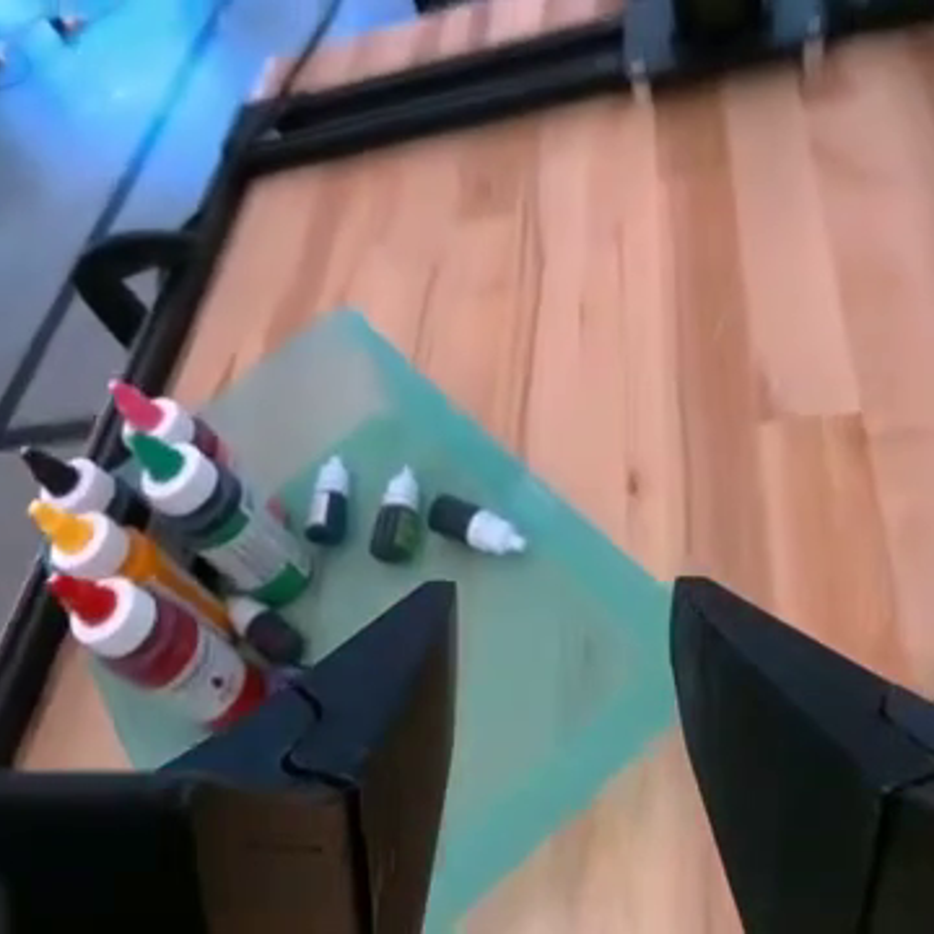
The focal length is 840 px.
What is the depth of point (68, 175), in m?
2.69
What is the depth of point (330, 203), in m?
0.60
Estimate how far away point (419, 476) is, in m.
0.42
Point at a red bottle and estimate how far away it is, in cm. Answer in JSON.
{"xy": [138, 631], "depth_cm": 31.0}
